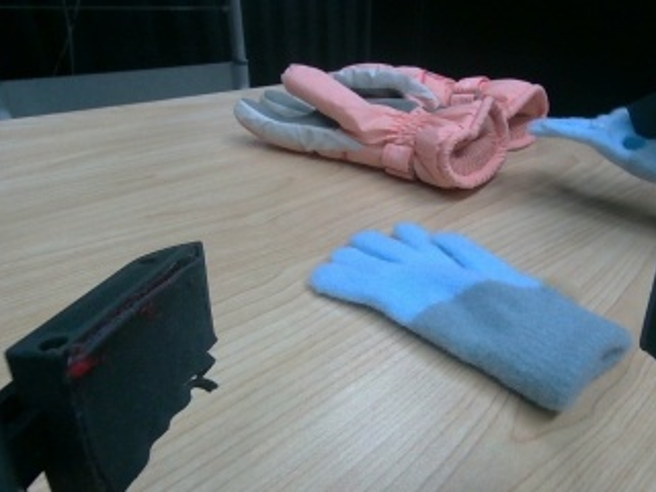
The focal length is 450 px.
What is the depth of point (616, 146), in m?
0.274
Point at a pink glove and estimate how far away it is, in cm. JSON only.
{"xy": [441, 148], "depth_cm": 27.7}
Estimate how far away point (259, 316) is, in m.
0.194
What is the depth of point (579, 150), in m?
0.406
